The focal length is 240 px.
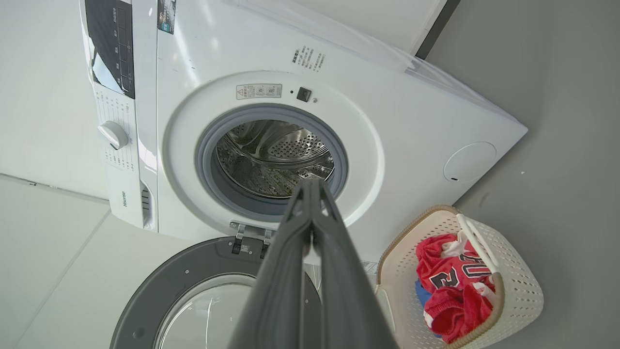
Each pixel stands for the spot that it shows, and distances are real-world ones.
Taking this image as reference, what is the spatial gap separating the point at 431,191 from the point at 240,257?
50.3 cm

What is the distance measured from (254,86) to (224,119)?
9.1 cm

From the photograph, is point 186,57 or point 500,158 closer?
point 186,57

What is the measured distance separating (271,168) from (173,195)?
45.9 centimetres

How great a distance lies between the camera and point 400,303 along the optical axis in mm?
585

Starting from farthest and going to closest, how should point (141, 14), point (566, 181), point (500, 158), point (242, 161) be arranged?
point (242, 161) > point (500, 158) > point (566, 181) > point (141, 14)

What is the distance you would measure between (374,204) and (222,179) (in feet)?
1.255

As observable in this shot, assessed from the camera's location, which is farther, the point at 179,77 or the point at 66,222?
the point at 66,222

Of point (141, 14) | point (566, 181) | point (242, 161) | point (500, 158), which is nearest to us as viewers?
point (141, 14)

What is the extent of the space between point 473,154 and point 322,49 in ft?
1.276

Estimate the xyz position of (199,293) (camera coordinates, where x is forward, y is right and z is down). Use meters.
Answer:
(0.529, -0.241, 0.273)

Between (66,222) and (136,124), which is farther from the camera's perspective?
(66,222)

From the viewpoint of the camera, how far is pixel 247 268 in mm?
602

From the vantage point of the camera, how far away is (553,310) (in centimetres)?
37.7

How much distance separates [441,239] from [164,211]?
0.677 metres

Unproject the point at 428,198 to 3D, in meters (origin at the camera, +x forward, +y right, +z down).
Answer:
(0.580, 0.296, 0.065)

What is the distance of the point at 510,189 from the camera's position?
1.656ft

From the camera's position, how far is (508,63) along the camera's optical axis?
1.916 ft

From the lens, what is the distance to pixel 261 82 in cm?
41.6

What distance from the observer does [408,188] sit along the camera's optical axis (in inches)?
21.92

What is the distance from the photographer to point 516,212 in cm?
48.2

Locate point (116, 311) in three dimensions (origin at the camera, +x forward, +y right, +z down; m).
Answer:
(0.837, -0.697, 0.509)

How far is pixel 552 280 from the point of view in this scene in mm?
392
